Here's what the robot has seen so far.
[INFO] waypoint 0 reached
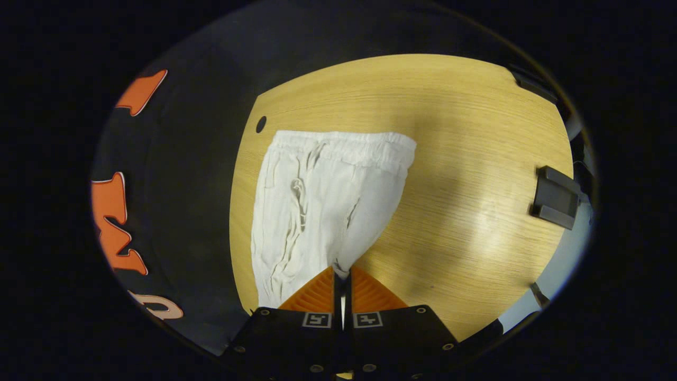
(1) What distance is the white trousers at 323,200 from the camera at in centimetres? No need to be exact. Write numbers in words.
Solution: Twenty-one centimetres
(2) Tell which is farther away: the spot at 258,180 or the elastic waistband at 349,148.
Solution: The spot at 258,180
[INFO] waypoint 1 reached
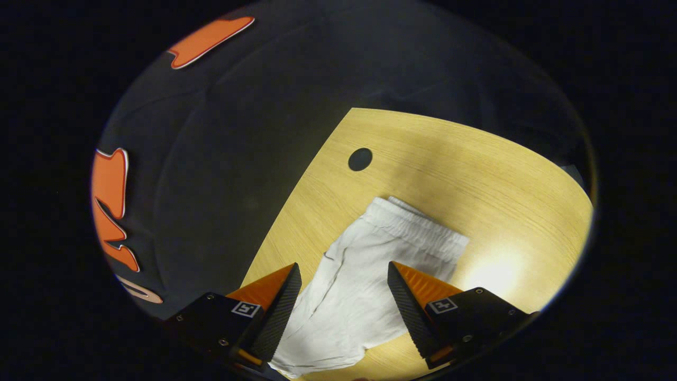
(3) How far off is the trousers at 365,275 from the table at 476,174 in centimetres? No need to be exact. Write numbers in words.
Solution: Twenty-four centimetres
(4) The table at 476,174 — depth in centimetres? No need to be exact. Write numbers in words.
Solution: Nineteen centimetres
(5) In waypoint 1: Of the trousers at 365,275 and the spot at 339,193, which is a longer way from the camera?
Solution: The spot at 339,193
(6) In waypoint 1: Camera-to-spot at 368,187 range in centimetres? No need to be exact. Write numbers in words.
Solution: Thirty centimetres
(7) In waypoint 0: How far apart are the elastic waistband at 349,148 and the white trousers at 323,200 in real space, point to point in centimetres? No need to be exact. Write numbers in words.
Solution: Eight centimetres
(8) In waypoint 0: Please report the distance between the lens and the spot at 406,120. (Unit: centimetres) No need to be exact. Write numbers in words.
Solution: Seventeen centimetres
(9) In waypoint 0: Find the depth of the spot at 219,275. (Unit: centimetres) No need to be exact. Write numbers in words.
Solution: Forty-seven centimetres
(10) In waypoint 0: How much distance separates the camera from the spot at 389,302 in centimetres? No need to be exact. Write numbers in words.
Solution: Eight centimetres
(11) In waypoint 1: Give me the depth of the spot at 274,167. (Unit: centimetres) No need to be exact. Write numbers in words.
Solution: Thirty-eight centimetres
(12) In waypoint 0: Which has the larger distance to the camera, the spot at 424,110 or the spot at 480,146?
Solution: The spot at 424,110
